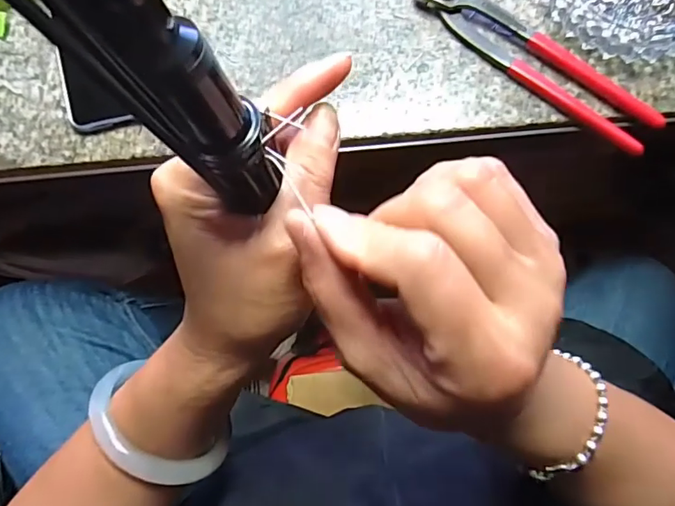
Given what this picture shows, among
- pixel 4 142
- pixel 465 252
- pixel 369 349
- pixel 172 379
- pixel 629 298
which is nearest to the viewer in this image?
pixel 465 252

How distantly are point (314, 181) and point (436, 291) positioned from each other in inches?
2.72

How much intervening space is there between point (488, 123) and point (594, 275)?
0.26 meters

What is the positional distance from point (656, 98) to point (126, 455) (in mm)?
386

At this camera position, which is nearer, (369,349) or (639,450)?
(369,349)

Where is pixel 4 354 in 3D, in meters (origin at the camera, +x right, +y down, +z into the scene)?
(-0.282, 0.083, 0.461)

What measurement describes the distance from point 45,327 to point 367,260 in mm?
421

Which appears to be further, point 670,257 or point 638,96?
point 670,257

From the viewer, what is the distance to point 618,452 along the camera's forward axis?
0.24 metres

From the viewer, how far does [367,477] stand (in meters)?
0.34

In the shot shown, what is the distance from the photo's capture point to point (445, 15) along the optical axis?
0.35m

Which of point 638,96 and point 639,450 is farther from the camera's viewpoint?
point 638,96

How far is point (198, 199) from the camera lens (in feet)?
0.59

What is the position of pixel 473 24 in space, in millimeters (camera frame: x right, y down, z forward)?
(102, -171, 350)

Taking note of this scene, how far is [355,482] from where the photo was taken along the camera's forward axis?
12.97 inches

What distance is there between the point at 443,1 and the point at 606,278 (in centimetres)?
33.4

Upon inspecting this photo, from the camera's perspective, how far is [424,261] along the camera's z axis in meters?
0.13

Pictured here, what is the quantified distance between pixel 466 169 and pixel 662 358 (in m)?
0.44

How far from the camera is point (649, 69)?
13.18 inches

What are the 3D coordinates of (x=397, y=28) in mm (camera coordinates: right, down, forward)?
(46, -171, 359)

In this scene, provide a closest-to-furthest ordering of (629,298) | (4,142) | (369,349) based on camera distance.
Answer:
1. (369,349)
2. (4,142)
3. (629,298)

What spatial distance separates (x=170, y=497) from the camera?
260mm

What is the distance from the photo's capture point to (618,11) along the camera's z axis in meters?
0.33
